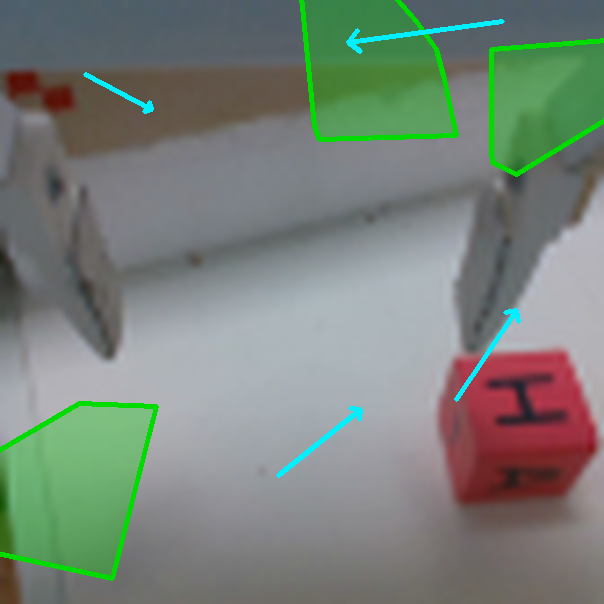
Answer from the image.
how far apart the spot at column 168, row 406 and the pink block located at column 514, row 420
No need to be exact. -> 11 centimeters.
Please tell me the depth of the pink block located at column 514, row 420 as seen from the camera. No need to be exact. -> 22 centimeters.
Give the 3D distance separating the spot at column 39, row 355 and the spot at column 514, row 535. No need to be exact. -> 17 centimeters.
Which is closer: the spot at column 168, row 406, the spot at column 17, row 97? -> The spot at column 17, row 97.
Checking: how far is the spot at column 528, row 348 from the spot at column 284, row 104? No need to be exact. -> 12 centimeters.
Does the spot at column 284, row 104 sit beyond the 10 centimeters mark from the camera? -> Yes.
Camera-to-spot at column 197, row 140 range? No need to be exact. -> 25 centimeters.
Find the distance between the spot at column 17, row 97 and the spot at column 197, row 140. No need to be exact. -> 6 centimeters.
